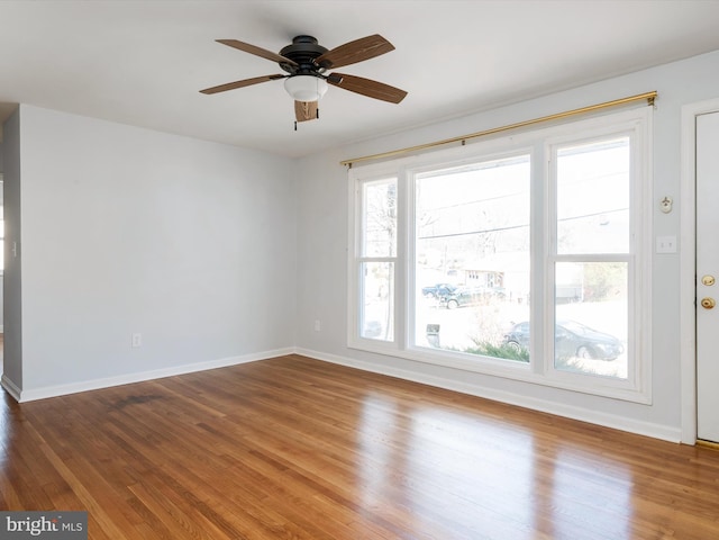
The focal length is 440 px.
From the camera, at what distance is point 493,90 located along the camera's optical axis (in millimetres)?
3391

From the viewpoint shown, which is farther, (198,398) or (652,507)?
(198,398)

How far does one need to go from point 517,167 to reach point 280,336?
3.45 metres

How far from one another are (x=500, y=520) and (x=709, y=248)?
220 cm

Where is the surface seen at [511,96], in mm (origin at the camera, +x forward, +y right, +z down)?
(3506, 1225, -1397)

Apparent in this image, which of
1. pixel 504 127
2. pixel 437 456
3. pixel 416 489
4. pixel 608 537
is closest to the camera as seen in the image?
pixel 608 537

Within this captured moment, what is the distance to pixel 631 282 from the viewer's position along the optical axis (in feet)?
10.2

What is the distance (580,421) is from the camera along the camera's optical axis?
10.6ft

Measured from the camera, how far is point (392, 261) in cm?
469

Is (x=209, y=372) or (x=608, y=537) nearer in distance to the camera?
(x=608, y=537)

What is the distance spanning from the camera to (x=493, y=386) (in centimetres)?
378

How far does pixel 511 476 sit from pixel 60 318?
3.88 m

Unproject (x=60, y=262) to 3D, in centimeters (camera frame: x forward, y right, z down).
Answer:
(389, -267, -7)

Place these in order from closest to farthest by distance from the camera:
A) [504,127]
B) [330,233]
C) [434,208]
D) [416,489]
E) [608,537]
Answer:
1. [608,537]
2. [416,489]
3. [504,127]
4. [434,208]
5. [330,233]

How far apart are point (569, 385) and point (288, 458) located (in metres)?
2.17

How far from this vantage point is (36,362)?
3771mm

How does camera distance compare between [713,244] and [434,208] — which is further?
[434,208]

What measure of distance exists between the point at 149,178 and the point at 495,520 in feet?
13.9

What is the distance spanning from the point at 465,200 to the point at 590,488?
2586mm

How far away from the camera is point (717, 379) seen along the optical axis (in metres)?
2.76

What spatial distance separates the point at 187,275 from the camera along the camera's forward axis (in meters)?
4.73

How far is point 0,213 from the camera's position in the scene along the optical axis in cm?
699

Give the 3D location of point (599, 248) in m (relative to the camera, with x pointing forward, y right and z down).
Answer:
(3.26, 1.79, -0.16)
